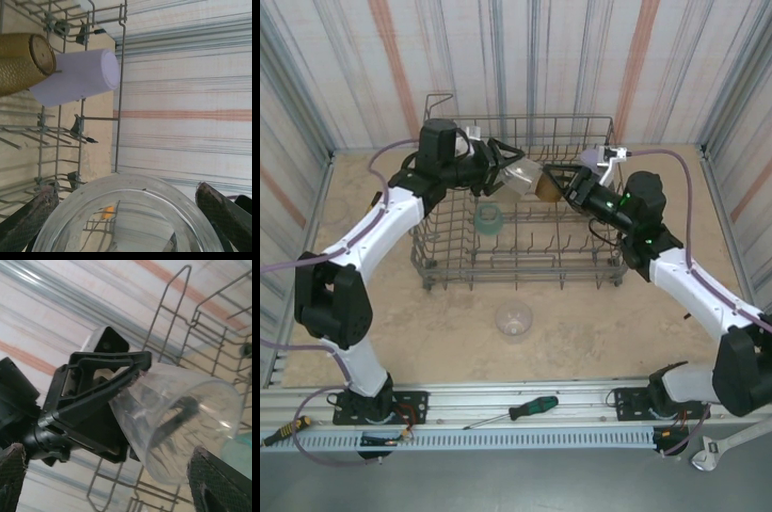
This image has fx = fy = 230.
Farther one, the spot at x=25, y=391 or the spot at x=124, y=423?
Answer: The spot at x=25, y=391
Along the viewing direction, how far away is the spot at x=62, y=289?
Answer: 0.752 m
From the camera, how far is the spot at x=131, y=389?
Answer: 0.169 m
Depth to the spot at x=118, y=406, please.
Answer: 0.178 m
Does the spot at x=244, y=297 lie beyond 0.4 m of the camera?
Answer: Yes
